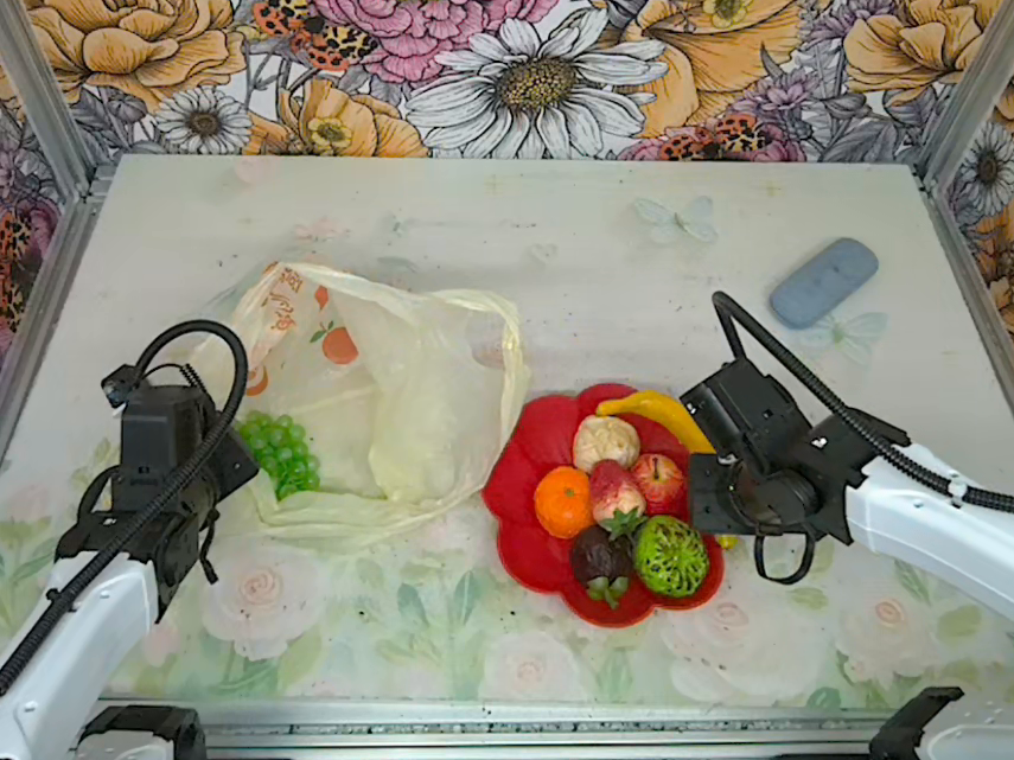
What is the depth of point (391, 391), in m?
0.89
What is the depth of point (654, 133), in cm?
124.4
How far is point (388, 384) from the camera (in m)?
0.89
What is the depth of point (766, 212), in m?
1.21
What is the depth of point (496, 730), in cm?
82.1
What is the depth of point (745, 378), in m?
0.68
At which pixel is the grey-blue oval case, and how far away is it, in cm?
(829, 278), 108.8 cm
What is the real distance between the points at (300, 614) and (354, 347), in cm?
26.0
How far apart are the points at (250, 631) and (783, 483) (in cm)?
52.5
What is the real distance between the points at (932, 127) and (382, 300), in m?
0.85
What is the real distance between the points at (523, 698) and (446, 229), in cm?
58.0
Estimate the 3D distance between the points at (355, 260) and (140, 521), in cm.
58.4
